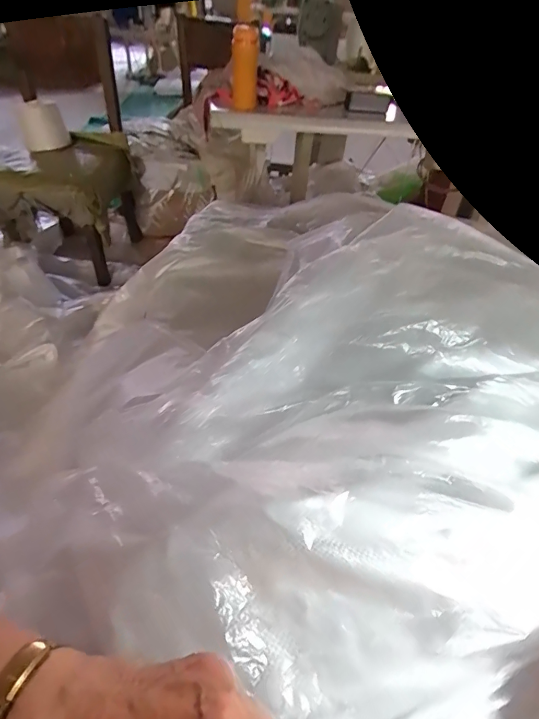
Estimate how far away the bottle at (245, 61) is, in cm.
110.6
